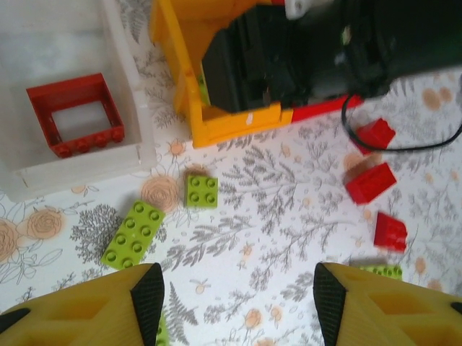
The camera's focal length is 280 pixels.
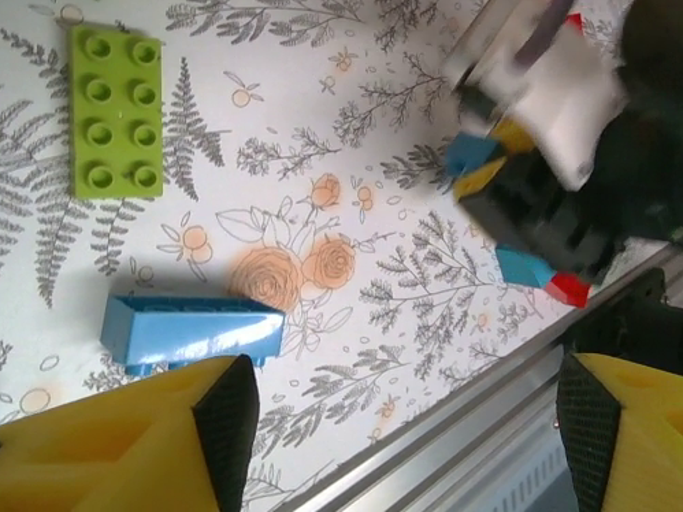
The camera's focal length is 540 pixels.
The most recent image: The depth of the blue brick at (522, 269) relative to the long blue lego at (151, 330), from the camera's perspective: farther.
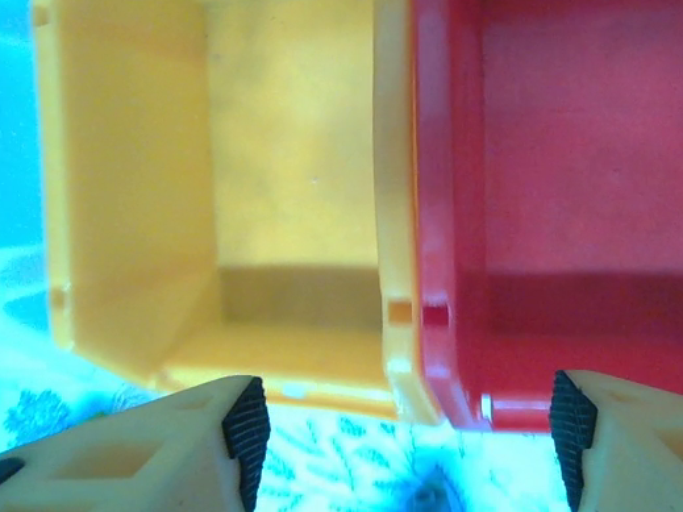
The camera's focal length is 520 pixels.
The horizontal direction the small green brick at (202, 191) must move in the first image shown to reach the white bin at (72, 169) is left.
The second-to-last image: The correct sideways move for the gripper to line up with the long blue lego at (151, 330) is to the left.
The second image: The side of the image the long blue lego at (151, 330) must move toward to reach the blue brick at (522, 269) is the right.
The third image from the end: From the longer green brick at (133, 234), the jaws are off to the right as seen in the photo.
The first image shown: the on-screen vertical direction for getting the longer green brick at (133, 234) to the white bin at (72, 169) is up
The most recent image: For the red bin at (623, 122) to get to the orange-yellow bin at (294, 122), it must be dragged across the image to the left.
